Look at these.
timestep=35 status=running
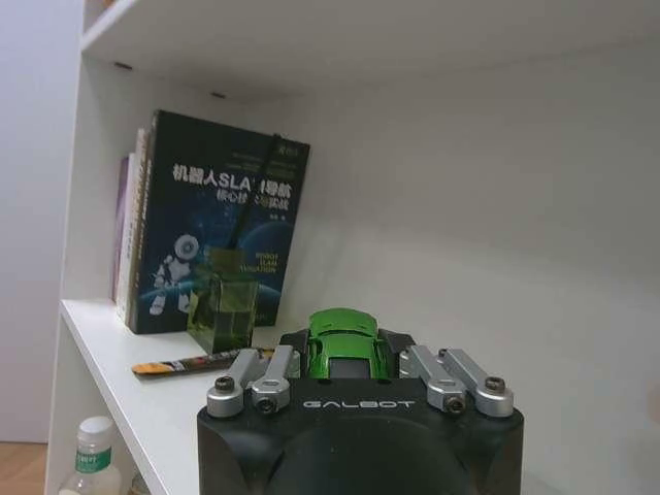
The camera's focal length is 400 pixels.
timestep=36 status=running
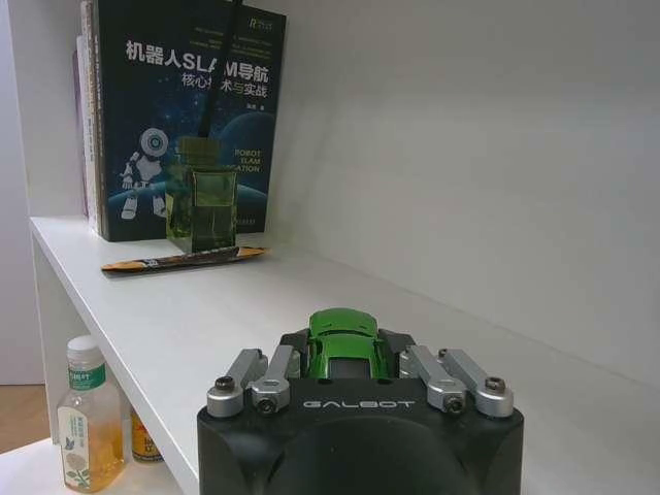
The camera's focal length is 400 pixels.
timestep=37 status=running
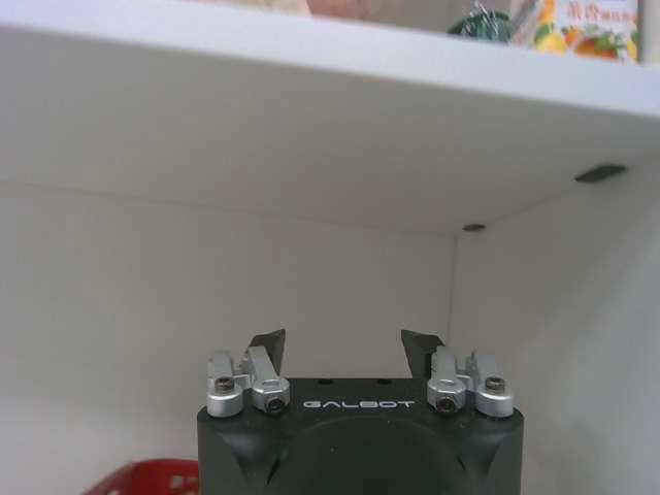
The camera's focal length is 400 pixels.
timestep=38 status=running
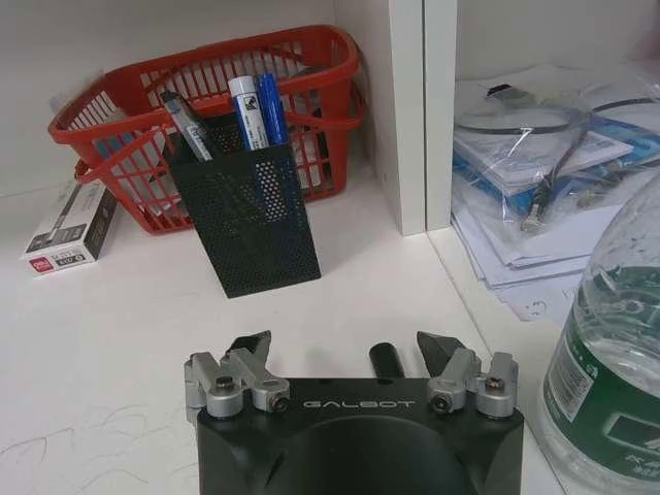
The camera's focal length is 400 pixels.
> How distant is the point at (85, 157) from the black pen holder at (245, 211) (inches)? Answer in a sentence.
It comes to 6.0 in.
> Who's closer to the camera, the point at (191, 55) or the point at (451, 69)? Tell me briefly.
The point at (451, 69), it seems.
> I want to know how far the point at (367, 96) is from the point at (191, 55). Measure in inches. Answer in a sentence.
That's roughly 8.2 in.
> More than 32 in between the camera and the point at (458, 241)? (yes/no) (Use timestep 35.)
no
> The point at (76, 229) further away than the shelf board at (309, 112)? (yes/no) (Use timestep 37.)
yes
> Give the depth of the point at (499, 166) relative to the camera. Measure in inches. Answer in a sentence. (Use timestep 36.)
The depth is 11.5 in.
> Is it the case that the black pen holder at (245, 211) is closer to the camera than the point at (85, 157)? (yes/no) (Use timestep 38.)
yes
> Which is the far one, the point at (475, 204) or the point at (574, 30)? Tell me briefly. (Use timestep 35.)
Looks like the point at (475, 204).
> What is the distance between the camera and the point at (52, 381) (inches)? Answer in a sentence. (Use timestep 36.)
That's 22.7 in.
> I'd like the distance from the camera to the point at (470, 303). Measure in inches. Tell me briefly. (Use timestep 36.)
Approximately 12.6 in.
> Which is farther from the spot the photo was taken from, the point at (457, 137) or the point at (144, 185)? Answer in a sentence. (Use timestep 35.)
I'd go with the point at (144, 185).
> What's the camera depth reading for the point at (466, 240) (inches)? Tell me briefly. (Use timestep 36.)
Close to 12.5 in.
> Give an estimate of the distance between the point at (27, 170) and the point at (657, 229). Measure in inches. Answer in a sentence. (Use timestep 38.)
I get 23.5 in.
